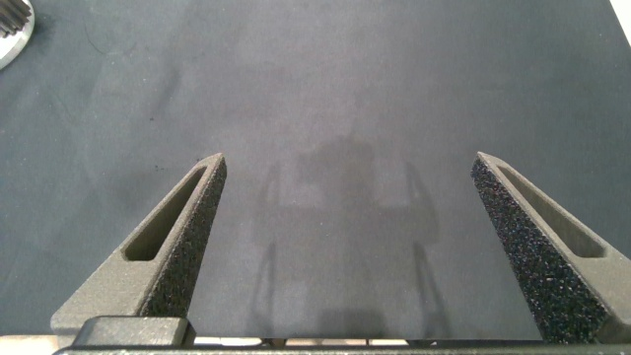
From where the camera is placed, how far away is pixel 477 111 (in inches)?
10.34

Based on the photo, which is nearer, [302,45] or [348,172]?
[348,172]

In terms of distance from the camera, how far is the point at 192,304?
21.2 centimetres

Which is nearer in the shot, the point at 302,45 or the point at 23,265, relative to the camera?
the point at 23,265

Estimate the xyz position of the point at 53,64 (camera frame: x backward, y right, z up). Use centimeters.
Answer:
(-29.1, -24.4, 10.4)

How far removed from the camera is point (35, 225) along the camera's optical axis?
235mm

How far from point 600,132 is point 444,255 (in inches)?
6.62

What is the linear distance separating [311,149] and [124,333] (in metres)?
0.202

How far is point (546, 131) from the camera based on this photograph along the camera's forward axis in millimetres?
254

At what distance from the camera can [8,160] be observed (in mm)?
256

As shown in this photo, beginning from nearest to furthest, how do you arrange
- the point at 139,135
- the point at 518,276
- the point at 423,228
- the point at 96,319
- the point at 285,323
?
the point at 96,319 → the point at 518,276 → the point at 285,323 → the point at 423,228 → the point at 139,135

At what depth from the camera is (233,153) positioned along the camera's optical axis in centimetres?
25.3

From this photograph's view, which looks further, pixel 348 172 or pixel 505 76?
pixel 505 76

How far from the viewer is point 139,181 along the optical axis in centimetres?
24.6

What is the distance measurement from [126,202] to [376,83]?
8.71 inches

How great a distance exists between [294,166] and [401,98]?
0.108 meters

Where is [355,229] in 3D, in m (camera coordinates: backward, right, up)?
(-0.228, 0.025, -0.037)

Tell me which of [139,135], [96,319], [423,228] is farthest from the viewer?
[139,135]

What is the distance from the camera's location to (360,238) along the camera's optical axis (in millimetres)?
226

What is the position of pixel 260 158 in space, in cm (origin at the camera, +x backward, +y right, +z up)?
(-25.1, -4.6, 1.5)

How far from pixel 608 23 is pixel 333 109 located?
0.892ft

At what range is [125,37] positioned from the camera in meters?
0.302

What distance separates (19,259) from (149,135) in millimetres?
124
